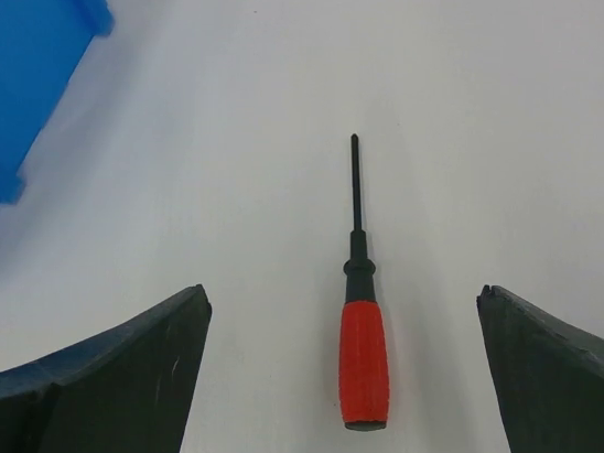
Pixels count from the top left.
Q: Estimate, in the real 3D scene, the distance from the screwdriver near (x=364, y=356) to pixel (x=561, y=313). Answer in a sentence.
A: It comes to 0.107 m.
